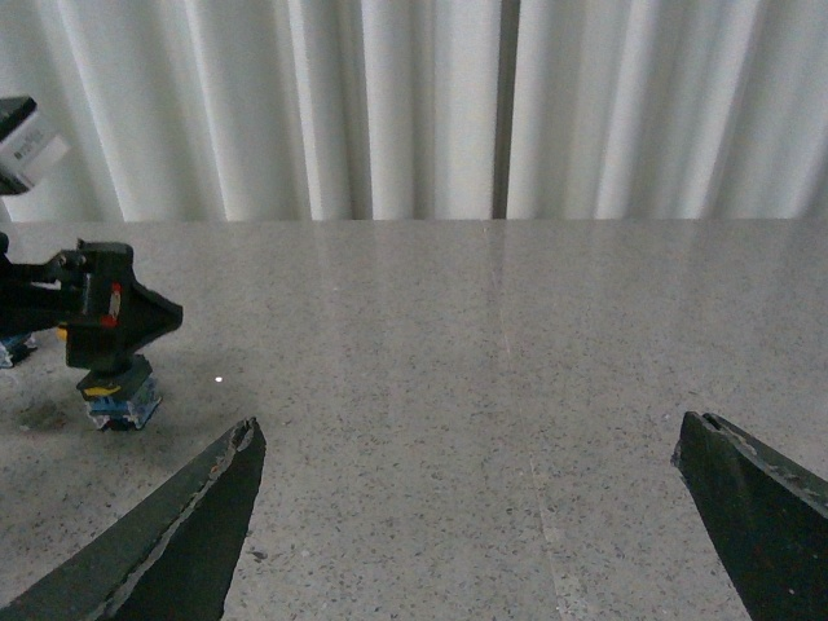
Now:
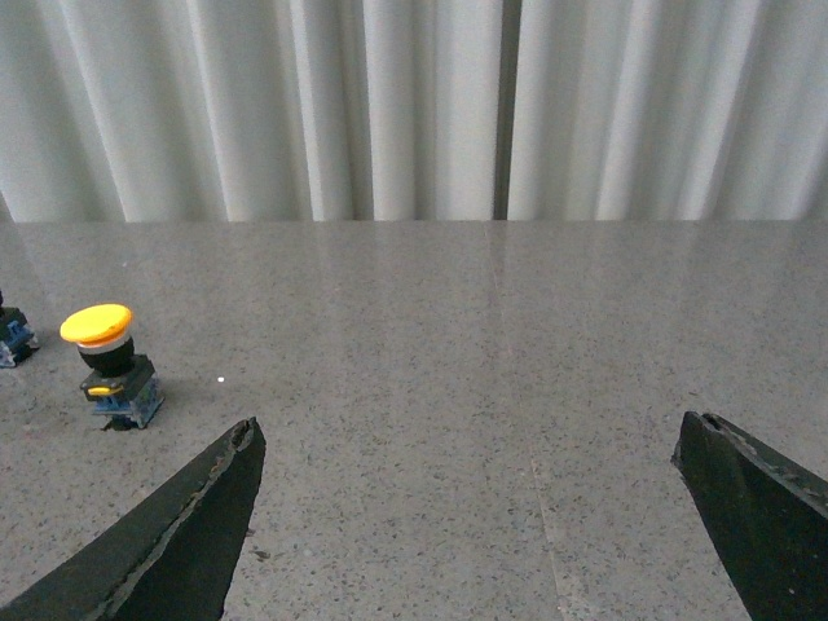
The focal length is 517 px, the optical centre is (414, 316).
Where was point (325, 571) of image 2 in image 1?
[322, 571]
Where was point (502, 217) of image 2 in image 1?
[501, 216]
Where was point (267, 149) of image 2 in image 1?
[265, 149]
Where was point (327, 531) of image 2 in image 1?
[325, 531]
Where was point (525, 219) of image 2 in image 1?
[524, 218]
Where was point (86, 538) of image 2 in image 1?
[82, 539]
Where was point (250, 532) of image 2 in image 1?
[249, 532]
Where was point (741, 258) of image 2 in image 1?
[741, 256]
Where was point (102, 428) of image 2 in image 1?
[100, 429]
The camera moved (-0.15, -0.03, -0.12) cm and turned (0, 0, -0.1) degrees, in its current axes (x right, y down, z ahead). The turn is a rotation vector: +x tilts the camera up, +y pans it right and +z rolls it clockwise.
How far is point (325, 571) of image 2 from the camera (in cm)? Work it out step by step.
Same point in image 1: (322, 571)
Lens distortion: small
Without the rotation = (322, 571) rotated by (0, 0, 0.1) degrees = (322, 571)
Parallax in x = 322 - 325 = -3 px, too small to triangulate
Depth ≈ 25.3 cm
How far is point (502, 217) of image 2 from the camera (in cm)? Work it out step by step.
Same point in image 1: (501, 216)
Lens distortion: small
Without the rotation = (501, 216) rotated by (0, 0, 0.1) degrees = (501, 216)
Parallax in x = 501 - 502 = -1 px, too small to triangulate
Depth ≈ 71.3 cm
